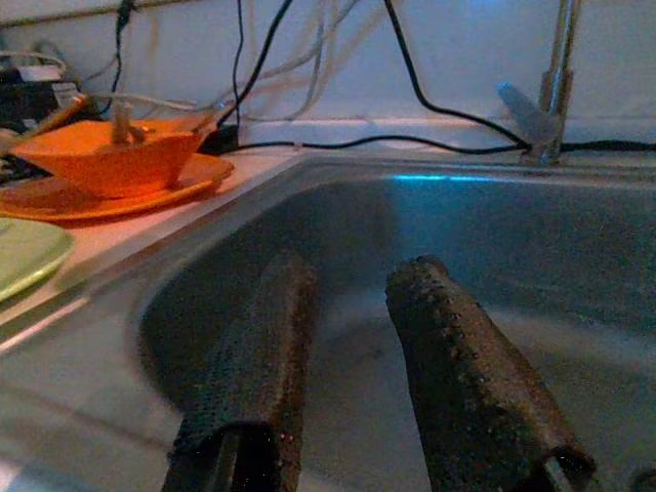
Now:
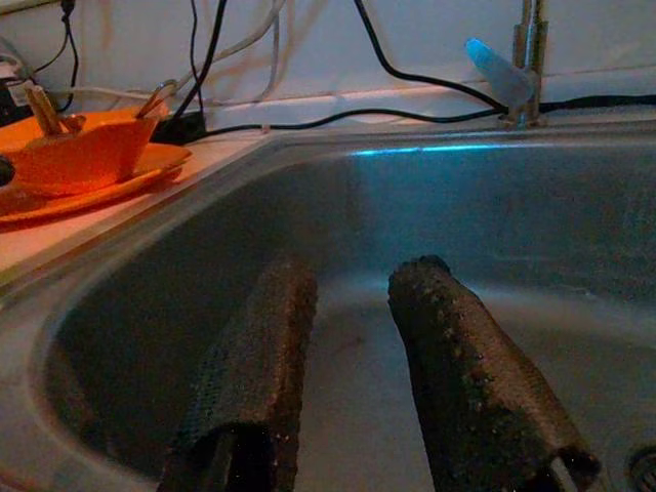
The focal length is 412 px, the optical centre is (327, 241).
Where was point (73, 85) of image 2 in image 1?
[114, 90]
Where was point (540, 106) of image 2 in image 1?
[562, 146]
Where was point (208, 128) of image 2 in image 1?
[241, 141]
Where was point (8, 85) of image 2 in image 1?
[53, 87]
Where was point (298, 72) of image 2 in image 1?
[334, 95]
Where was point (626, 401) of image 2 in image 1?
[629, 426]
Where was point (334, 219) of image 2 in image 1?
[362, 237]
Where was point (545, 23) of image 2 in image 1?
[571, 73]
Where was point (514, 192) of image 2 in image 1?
[533, 224]
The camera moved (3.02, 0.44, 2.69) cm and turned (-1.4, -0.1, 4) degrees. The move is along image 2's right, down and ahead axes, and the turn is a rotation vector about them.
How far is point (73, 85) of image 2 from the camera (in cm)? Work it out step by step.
Same point in image 1: (114, 90)
Lens distortion: small
Corrected for the turn = (114, 90) rotated by (1.4, 0.1, -4) degrees = (103, 94)
Shift in x = 103 - 73 = 30 px
Pixels from centre = 103 - 327 = -224 px
Depth = (focal length * move right - pixels from centre * move ahead) / shift = (412 * 3.02 - (-224) * 2.69) / 30 = (1244.24 - (-602.56)) / 30 = 1846.8 / 30 = 61.6 cm
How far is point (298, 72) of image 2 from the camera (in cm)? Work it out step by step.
Same point in image 1: (334, 95)
Lens distortion: small
Corrected for the turn = (334, 95) rotated by (1.4, 0.1, -4) degrees = (324, 83)
Shift in x = 324 - 298 = 26 px
Pixels from centre = 324 - 327 = -3 px
Depth = (focal length * move right - pixels from centre * move ahead) / shift = (412 * 3.02 - (-3) * 2.69) / 26 = (1244.24 - (-8.07)) / 26 = 1252.31 / 26 = 48.2 cm
